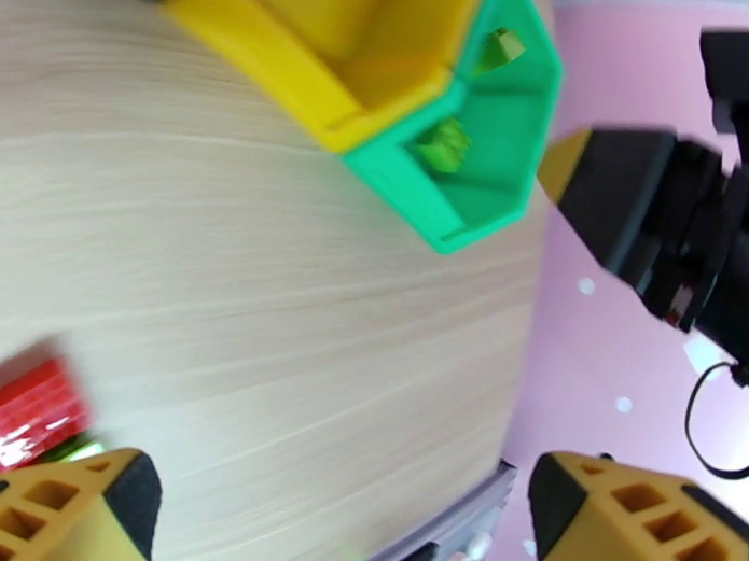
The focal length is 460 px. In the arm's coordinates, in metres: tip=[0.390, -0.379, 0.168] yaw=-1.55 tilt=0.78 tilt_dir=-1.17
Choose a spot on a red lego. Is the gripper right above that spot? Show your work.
Red lego: at (27, 418)
Where the gripper would land: (126, 308)
Gap right in the picture ≈ -0.065 m
Gap up in the picture ≈ -0.036 m
Picture right, in the arm's axes = (cos(yaw), sin(yaw)) = (cos(-1.55), sin(-1.55)) = (0.021, -1.000)
Picture up, in the arm's axes = (-sin(yaw), cos(yaw)) = (1.000, 0.021)
Move = gap right · picture right + gap up · picture up = -0.065 · (0.021, -1.000) + (-0.036) · (1.000, 0.021) = (-0.037, 0.064) m
New position = tip + move = (0.390, -0.379) + (-0.037, 0.064) = (0.353, -0.315) m
Distance to move = √((-0.037)² + 0.064²) = 0.074 m
Lined up (within 0.02 m)? 0.074 ≥ 0.02, so no
